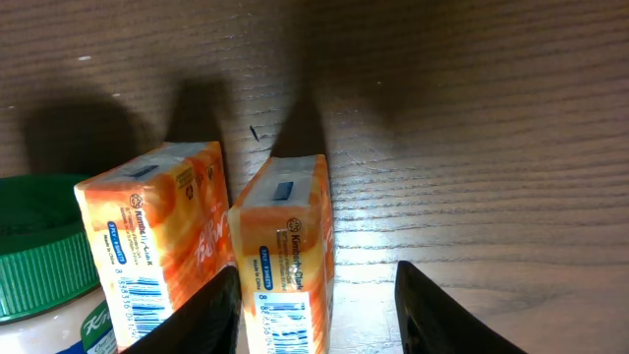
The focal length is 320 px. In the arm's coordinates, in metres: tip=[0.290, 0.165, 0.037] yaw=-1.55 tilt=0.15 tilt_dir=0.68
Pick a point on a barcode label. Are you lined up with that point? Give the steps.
Barcode label: pixel (282, 309)
Going straight down, the gripper lands at: (310, 292)
Error right in the image ~ -0.008 m
Error up in the image ~ -0.005 m
Image right, in the arm's axes = (cos(yaw), sin(yaw)) = (cos(-1.55), sin(-1.55)) = (0.021, -1.000)
Image up, in the arm's axes = (-sin(yaw), cos(yaw)) = (1.000, 0.021)
Move = error right * image right + error up * image up = -0.008 * (0.021, -1.000) + (-0.005) * (1.000, 0.021) = (-0.005, 0.008) m
New position = tip + move = (0.290, 0.165) + (-0.005, 0.008) = (0.285, 0.173) m
Length of the move = sqrt((-0.005)**2 + 0.008**2) = 0.009 m
Lined up (within 0.02 m)? 0.009 < 0.02, so yes
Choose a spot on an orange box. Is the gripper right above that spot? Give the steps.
Orange box: pixel (153, 206)
Going straight down, the gripper lands at: (310, 292)
Error right in the image ~ -0.044 m
Error up in the image ~ 0.026 m
Image right, in the arm's axes = (cos(yaw), sin(yaw)) = (cos(-1.55), sin(-1.55)) = (0.021, -1.000)
Image up, in the arm's axes = (-sin(yaw), cos(yaw)) = (1.000, 0.021)
Move = error right * image right + error up * image up = -0.044 * (0.021, -1.000) + 0.026 * (1.000, 0.021) = (0.025, 0.045) m
New position = tip + move = (0.290, 0.165) + (0.025, 0.045) = (0.315, 0.210) m
Length of the move = sqrt(0.025**2 + 0.045**2) = 0.051 m
Lined up (within 0.02 m)? 0.051 >= 0.02, so no
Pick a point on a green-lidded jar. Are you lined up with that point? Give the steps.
Green-lidded jar: pixel (55, 321)
Going straight down, the gripper lands at: (310, 292)
Error right in the image ~ -0.084 m
Error up in the image ~ -0.015 m
Image right, in the arm's axes = (cos(yaw), sin(yaw)) = (cos(-1.55), sin(-1.55)) = (0.021, -1.000)
Image up, in the arm's axes = (-sin(yaw), cos(yaw)) = (1.000, 0.021)
Move = error right * image right + error up * image up = -0.084 * (0.021, -1.000) + (-0.015) * (1.000, 0.021) = (-0.017, 0.084) m
New position = tip + move = (0.290, 0.165) + (-0.017, 0.084) = (0.273, 0.249) m
Length of the move = sqrt((-0.017)**2 + 0.084**2) = 0.086 m
Lined up (within 0.02 m)? 0.086 >= 0.02, so no
